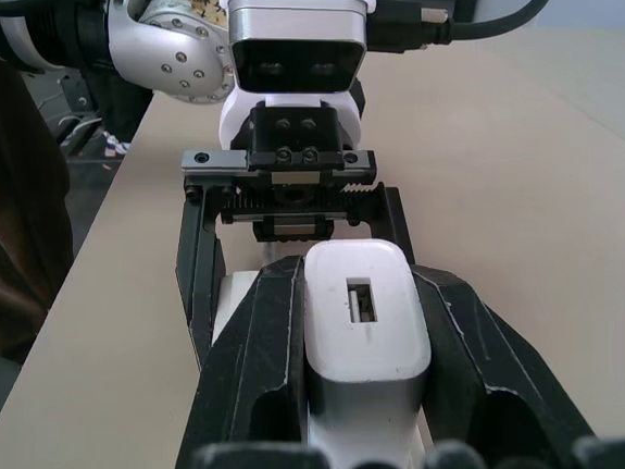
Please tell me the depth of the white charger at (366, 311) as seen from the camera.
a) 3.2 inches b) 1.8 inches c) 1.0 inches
a

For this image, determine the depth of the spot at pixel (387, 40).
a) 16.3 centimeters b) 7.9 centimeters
a

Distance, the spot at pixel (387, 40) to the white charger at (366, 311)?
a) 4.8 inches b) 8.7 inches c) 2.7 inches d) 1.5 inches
a

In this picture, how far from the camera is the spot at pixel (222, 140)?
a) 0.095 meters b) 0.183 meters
b

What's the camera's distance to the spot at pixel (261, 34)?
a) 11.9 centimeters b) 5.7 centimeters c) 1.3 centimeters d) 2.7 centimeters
a

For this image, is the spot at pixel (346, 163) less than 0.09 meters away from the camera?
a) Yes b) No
b

